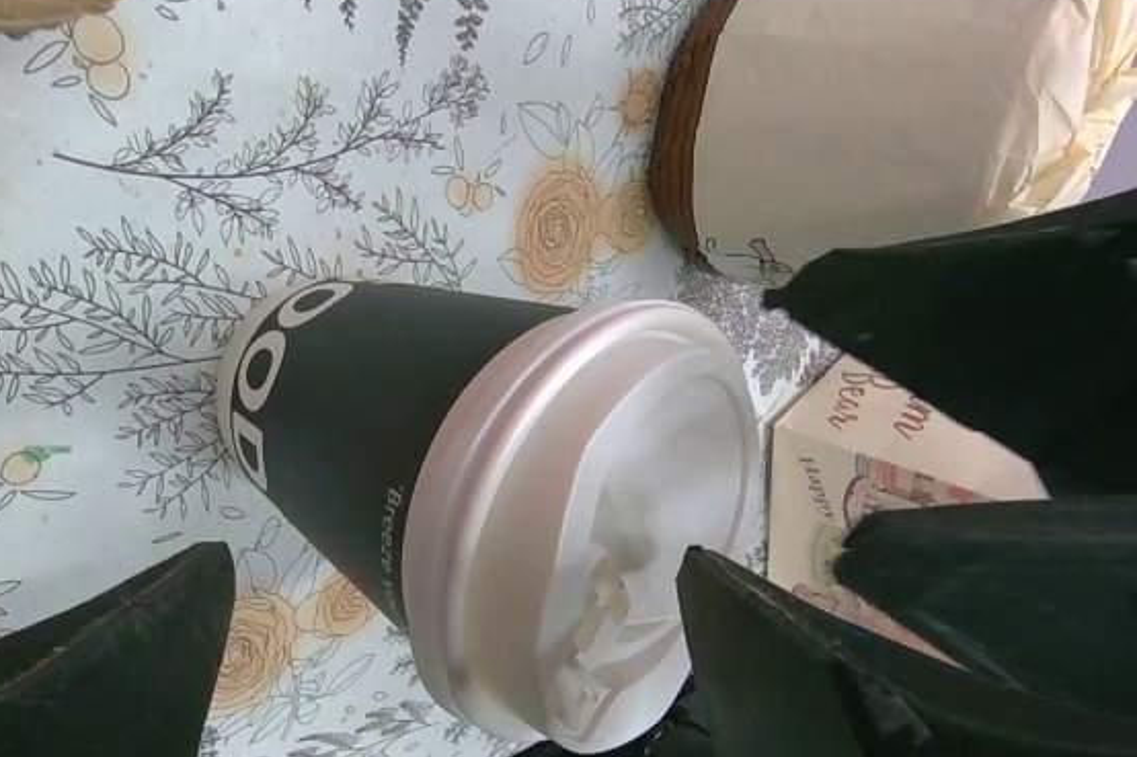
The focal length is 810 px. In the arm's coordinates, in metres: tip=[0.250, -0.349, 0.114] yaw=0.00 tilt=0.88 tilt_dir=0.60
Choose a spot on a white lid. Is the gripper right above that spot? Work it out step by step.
White lid: pixel (596, 452)
Going straight down, the gripper lands at: (456, 566)
Gap right in the picture ≈ 0.007 m
Gap up in the picture ≈ 0.028 m
Picture right, in the arm's axes = (cos(yaw), sin(yaw)) = (cos(0.00), sin(0.00)) = (1.000, 0.000)
Picture up, in the arm's axes = (-sin(yaw), cos(yaw)) = (0.000, 1.000)
Move = gap right · picture right + gap up · picture up = 0.007 · (1.000, 0.000) + 0.028 · (0.000, 1.000) = (0.007, 0.028) m
Target = tip + move = (0.250, -0.349) + (0.007, 0.028) = (0.257, -0.321) m
Distance to move = √(0.007² + 0.028²) = 0.029 m
Lined up (within 0.02 m)? 0.029 ≥ 0.02, so no
